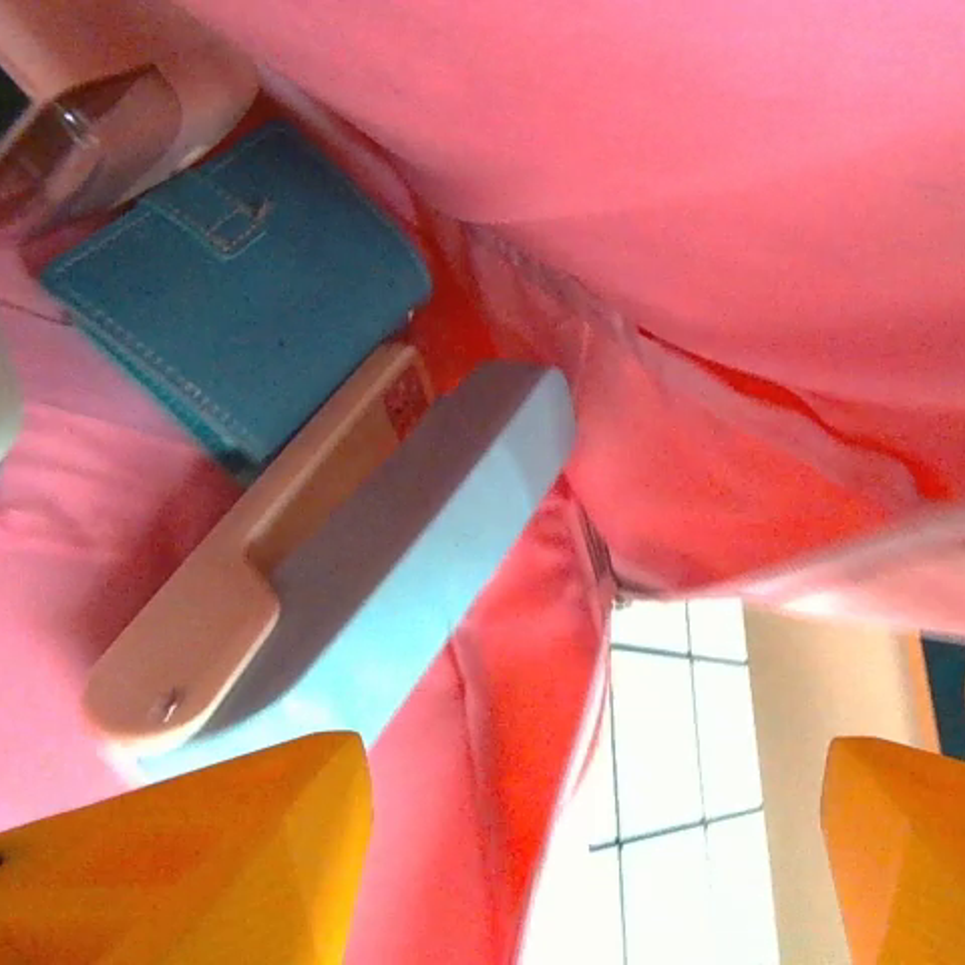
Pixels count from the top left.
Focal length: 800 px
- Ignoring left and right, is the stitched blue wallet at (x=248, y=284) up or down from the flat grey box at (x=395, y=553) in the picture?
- Up
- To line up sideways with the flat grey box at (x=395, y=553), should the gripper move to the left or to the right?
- Left
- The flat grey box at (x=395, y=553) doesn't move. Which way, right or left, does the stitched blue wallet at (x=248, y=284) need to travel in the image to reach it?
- Right
